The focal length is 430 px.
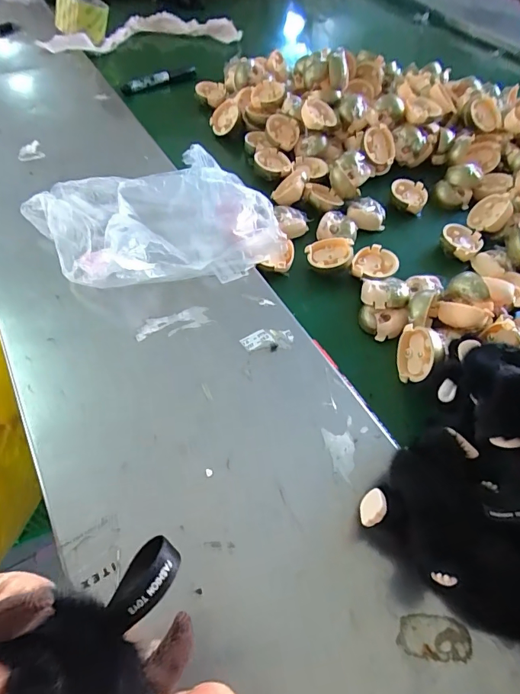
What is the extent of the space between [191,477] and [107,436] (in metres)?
0.073

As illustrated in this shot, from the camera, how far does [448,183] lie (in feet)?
1.833

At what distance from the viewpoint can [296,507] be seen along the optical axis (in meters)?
0.296

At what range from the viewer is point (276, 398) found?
345 mm

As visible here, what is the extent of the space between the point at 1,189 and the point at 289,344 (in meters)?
0.427

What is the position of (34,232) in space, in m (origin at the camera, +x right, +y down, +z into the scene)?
(-0.243, -0.123, 0.464)

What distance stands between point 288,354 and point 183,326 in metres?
0.099

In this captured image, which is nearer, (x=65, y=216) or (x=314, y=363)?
(x=314, y=363)

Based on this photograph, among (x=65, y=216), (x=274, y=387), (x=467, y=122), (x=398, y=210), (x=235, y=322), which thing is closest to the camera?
(x=274, y=387)

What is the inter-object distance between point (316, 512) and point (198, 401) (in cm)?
12.2

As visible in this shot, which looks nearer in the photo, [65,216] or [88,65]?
[65,216]

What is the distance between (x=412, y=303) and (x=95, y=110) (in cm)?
54.7

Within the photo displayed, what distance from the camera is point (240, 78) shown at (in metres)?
0.679

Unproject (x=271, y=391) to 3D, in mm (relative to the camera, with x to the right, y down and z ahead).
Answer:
(9, 36, 349)

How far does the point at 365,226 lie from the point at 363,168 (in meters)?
0.102

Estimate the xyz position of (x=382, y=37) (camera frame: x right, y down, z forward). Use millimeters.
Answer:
(299, -756, 1050)

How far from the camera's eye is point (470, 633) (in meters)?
0.259

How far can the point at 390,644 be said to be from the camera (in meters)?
0.252

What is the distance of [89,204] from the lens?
0.466m

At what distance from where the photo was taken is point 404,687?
0.788 ft

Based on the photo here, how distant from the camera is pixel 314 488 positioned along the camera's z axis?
30.4 cm

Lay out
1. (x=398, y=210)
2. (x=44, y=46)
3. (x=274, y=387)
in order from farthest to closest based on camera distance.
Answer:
(x=44, y=46)
(x=398, y=210)
(x=274, y=387)
